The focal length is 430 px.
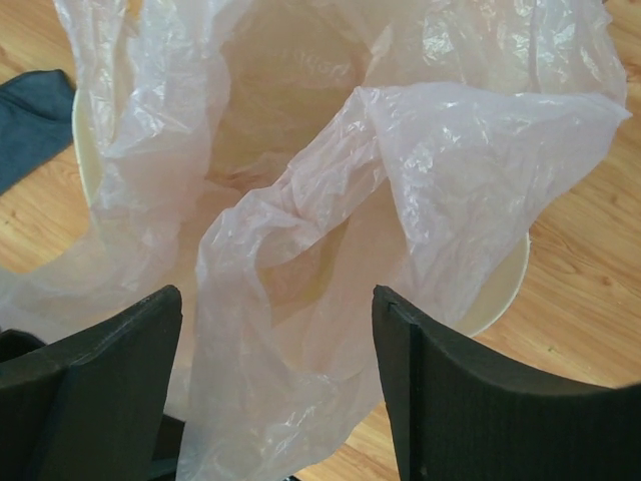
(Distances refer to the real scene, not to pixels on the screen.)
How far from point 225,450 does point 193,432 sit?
14 millimetres

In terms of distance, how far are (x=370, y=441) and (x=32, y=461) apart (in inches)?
19.00

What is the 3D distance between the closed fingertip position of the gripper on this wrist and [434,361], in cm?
7.3

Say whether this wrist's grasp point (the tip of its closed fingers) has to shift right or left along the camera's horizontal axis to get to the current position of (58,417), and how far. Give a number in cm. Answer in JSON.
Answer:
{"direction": "left", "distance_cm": 2.7}

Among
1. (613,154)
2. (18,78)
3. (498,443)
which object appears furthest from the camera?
(18,78)

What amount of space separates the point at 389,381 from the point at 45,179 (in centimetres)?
53.3

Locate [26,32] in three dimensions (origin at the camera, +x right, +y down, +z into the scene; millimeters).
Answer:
(-354, -250, 489)

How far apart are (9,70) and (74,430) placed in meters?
0.591

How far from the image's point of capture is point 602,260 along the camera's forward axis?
45.4 cm

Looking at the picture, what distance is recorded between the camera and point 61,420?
0.069 meters

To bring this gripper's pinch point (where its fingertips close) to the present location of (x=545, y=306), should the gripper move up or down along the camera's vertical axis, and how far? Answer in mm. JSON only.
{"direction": "down", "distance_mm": 50}

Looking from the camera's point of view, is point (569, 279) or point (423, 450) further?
point (569, 279)

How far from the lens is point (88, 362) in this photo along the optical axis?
0.079 metres

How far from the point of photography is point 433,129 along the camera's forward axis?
15.1 cm

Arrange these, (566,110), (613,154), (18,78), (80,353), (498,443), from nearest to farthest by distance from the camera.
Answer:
(498,443), (80,353), (566,110), (613,154), (18,78)

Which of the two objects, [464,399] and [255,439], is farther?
[255,439]

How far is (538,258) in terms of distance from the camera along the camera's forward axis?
45.9 centimetres

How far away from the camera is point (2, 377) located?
6.7cm

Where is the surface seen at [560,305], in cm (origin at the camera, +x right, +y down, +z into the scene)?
(24.8, 6.7, 46.1)

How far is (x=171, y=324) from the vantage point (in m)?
0.132

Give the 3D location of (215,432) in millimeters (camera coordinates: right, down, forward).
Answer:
(-37, 68, 150)

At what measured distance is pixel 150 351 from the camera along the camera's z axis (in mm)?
112

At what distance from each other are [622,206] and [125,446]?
1.641 ft

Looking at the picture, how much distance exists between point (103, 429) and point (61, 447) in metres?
0.016

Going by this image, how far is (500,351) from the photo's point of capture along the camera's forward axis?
18.54 inches

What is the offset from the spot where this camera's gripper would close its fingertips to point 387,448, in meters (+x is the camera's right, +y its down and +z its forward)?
(0.090, 0.216, 0.343)
